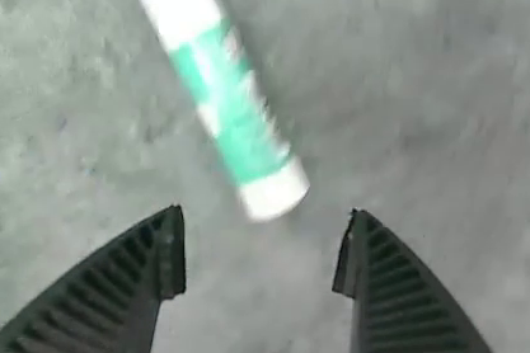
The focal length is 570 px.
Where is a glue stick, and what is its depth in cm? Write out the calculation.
Position in the image: (223, 85)
Opposite edges: (194, 102), (254, 72)
Span in the image = sqrt((254 - 194)**2 + (102 - 72)**2) = 67 px
True span ~ 2.2 cm
Depth = focal length * true span / span in the image = 570 * 2.2 / 67 = 18.7 cm
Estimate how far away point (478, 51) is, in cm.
20.0
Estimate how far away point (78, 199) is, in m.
0.188
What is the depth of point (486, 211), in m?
0.207
